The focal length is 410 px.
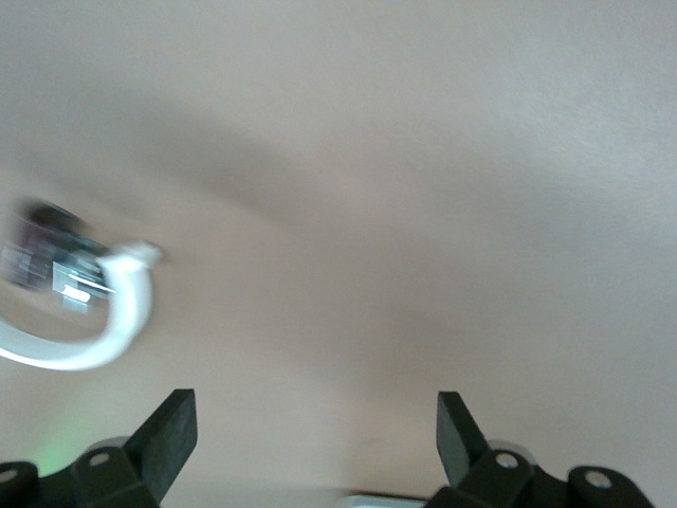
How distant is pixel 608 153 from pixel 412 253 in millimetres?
143

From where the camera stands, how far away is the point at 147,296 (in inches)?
12.93

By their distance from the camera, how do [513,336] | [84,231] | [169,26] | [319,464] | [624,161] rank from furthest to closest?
[319,464] → [513,336] → [84,231] → [624,161] → [169,26]

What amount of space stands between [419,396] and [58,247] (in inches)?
12.33

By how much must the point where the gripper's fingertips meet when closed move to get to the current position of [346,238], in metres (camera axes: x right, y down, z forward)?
(0.014, -0.077, 0.135)

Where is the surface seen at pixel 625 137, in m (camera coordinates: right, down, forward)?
(0.181, -0.077, 0.259)

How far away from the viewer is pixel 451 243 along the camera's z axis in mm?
298

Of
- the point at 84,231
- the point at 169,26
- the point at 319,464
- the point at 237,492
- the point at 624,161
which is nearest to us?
the point at 169,26

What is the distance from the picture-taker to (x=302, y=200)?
0.287m

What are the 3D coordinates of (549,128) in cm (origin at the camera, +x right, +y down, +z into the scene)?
(13.2, -8.2, 25.8)

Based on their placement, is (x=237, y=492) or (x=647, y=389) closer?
(x=647, y=389)

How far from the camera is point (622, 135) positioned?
258 mm

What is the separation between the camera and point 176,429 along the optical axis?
0.133 metres

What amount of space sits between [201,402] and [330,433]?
0.414 ft

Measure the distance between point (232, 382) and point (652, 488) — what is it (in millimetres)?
435

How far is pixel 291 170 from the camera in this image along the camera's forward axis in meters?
0.277

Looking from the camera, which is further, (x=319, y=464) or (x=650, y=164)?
(x=319, y=464)

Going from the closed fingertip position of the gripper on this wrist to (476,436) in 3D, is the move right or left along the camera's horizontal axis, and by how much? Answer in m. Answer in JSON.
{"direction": "right", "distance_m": 0.050}

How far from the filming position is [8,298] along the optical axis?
1.106ft

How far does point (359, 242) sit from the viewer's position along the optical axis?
0.986 ft

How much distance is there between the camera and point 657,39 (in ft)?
0.767

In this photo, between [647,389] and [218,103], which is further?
[647,389]

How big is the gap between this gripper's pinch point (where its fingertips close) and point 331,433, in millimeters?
255

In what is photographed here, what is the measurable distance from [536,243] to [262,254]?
20.1 cm

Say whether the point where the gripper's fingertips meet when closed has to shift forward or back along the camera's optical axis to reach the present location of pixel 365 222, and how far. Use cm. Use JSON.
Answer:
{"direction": "forward", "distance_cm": 12.8}

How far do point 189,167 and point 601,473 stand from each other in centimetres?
27.1

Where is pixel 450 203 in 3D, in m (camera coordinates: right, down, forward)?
(0.075, -0.038, 0.284)
